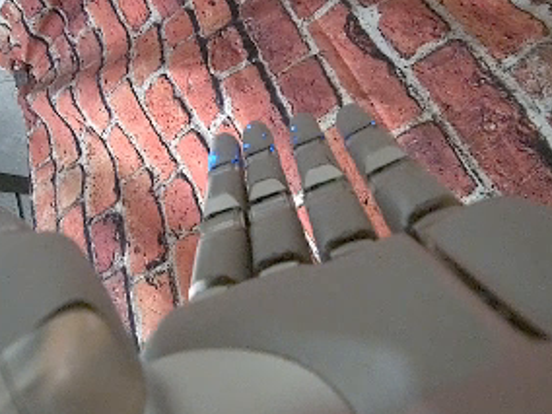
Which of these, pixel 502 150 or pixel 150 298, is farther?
pixel 150 298

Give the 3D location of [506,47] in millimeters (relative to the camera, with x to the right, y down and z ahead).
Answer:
(236, -156, 482)

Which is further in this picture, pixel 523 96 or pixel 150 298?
pixel 150 298

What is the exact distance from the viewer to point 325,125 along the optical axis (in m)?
0.529

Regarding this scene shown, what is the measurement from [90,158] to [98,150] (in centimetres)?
2.6

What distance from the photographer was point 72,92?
786 mm

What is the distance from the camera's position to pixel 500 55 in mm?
481

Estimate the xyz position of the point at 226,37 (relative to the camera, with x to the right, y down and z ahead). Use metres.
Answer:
(-0.078, -0.239, 0.639)

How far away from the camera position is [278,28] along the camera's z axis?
0.596 meters

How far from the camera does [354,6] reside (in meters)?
0.558

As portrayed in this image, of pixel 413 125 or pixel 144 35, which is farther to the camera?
pixel 144 35

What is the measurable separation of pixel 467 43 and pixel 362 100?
120mm

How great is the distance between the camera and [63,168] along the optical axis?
0.806 meters

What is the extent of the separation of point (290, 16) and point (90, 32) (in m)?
0.508

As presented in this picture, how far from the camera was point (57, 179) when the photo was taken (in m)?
0.800

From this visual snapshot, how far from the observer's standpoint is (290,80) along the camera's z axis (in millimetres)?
560

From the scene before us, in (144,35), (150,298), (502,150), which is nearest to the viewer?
(502,150)

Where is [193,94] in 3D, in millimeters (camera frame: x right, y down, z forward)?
(-127, -157, 630)

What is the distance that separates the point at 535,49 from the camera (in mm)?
475

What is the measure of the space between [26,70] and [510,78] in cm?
96.6

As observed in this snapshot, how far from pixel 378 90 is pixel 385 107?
0.023 meters

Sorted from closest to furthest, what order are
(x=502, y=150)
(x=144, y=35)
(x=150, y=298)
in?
1. (x=502, y=150)
2. (x=150, y=298)
3. (x=144, y=35)

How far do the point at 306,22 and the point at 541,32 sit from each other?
259 millimetres
